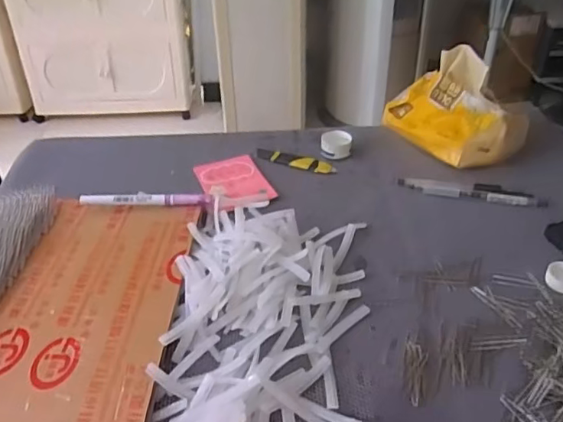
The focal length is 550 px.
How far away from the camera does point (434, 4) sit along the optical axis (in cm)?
262.7

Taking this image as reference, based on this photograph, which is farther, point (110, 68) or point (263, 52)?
point (110, 68)

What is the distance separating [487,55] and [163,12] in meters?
1.28

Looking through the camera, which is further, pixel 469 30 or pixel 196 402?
pixel 469 30

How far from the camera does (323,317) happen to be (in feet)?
1.50

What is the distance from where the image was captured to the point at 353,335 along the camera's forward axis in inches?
17.40

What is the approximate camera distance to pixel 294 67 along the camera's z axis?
192.5 cm

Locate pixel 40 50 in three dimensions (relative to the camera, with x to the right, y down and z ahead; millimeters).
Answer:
(-1002, -671, 2286)

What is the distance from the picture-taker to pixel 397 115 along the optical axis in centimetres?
71.4

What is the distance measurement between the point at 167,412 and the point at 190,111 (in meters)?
2.22

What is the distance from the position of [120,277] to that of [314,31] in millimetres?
1955

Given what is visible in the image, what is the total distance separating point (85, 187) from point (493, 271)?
0.44 metres

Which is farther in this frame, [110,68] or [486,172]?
[110,68]

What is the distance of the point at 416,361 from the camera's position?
416 millimetres

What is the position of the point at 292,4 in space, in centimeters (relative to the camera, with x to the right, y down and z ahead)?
(3.7, -68.8, 181.4)

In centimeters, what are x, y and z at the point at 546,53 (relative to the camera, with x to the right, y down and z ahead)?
(110.9, -65.8, 227.5)

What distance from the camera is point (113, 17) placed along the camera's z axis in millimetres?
2186

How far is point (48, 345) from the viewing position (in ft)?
1.40

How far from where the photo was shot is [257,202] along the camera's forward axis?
0.58 m

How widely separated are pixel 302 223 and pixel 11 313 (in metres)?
0.28

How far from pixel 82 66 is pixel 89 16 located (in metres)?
0.22

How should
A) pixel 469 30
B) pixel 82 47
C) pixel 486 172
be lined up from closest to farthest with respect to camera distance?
pixel 486 172, pixel 82 47, pixel 469 30

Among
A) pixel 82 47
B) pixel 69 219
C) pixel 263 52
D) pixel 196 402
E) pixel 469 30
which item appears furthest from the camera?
pixel 469 30
